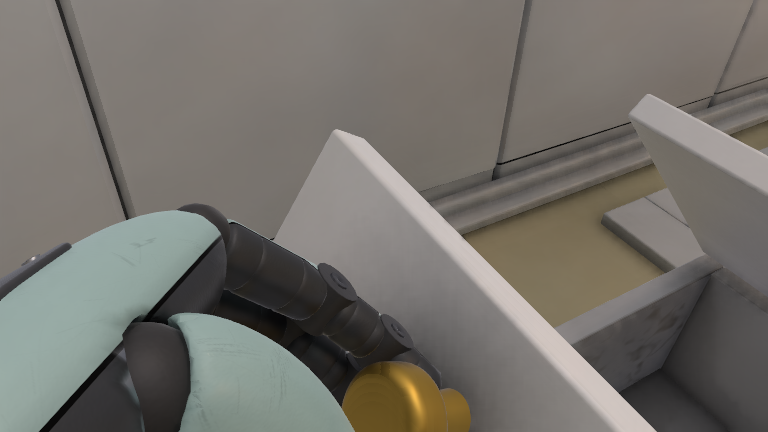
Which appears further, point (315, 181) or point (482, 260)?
point (315, 181)

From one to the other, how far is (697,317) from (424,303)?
412mm

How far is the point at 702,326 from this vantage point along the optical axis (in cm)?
48.7

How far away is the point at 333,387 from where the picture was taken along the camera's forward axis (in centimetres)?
15.4

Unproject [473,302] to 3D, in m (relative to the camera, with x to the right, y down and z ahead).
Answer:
(0.024, 0.023, 0.155)

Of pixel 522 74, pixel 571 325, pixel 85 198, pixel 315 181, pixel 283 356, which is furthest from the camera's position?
pixel 522 74

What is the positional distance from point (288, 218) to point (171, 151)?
30.1 centimetres

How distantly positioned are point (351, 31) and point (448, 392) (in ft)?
1.345

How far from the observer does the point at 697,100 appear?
862mm

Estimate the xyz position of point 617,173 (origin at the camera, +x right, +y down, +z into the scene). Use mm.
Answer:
(316, -58, 789)

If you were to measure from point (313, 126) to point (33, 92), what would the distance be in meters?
0.224

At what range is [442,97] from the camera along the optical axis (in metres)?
0.600

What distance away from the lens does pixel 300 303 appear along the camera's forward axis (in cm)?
13.5

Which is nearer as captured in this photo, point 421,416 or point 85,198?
point 421,416

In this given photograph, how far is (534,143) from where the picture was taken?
728 millimetres

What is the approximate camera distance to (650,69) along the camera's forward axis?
0.758 metres

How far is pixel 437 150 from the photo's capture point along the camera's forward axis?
64.2 centimetres

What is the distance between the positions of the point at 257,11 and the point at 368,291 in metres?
0.337

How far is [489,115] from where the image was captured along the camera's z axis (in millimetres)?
652

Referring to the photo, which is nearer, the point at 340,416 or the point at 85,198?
the point at 340,416

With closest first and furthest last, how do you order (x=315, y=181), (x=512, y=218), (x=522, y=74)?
(x=315, y=181)
(x=522, y=74)
(x=512, y=218)

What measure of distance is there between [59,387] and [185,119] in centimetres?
44.5

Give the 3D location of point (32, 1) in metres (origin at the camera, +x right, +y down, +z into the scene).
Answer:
(-0.228, -0.139, 0.377)
